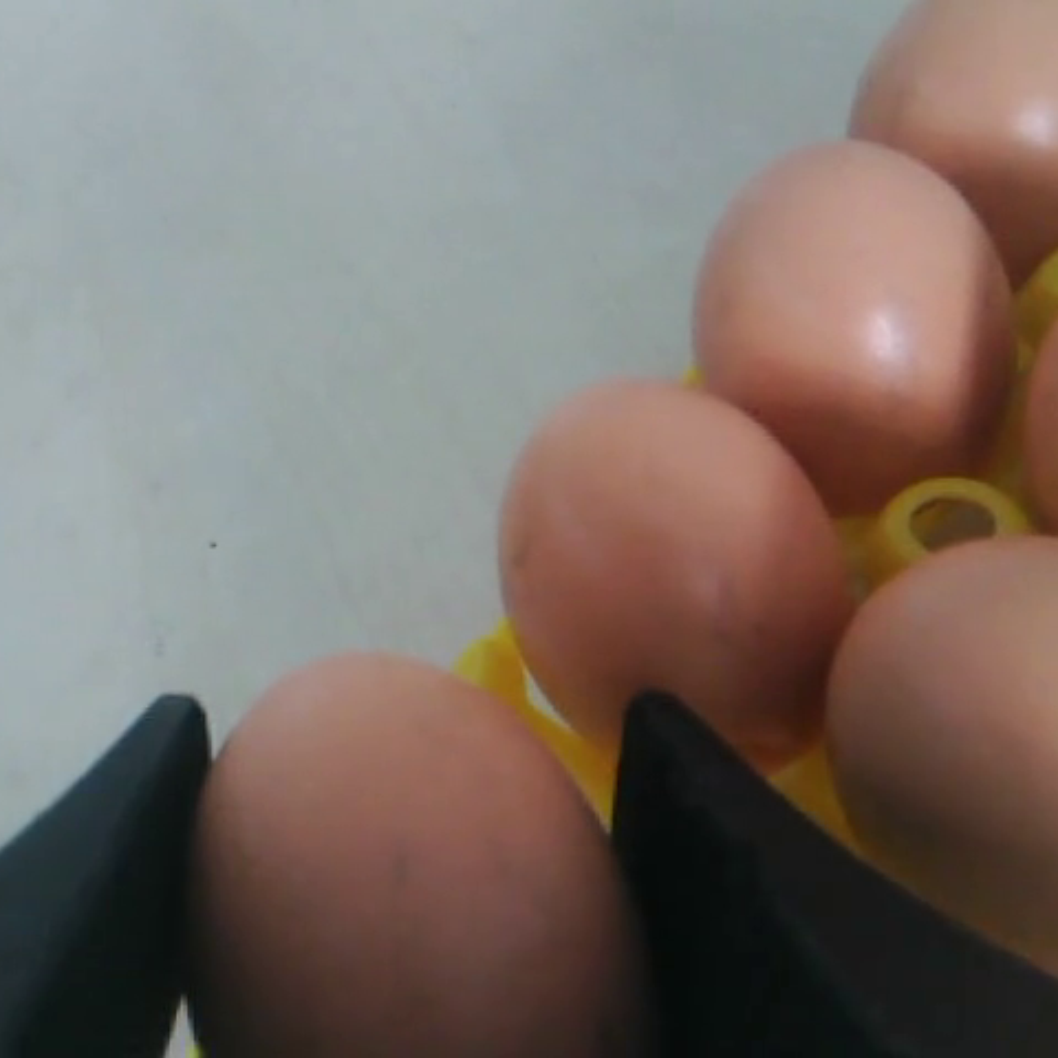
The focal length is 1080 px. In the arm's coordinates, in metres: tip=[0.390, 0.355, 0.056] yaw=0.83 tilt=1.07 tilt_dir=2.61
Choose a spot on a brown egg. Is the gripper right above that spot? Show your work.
Brown egg: pixel (406, 871)
Spot straight below the gripper: (419, 774)
Offset right in the picture ≈ 0.006 m
Offset up in the picture ≈ -0.018 m
Picture right, in the arm's axes = (cos(yaw), sin(yaw)) = (cos(0.83), sin(0.83)) = (0.675, 0.738)
Picture up, in the arm's axes = (-sin(yaw), cos(yaw)) = (-0.738, 0.675)
Move = offset right × picture right + offset up × picture up = 0.006 × (0.675, 0.738) + (-0.018) × (-0.738, 0.675) = (0.017, -0.008) m
Target = tip + move = (0.390, 0.355) + (0.017, -0.008) = (0.407, 0.347) m
Length of the move = √(0.017² + (-0.008)²) = 0.019 m
Lined up (within 0.02 m)? 0.019 < 0.02, so yes
